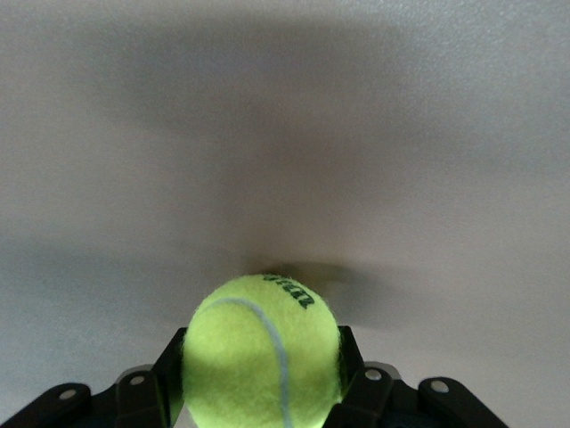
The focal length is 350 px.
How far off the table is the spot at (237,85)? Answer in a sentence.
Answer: Its height is 0.000 m.
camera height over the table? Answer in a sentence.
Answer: The camera is at 0.130 m.
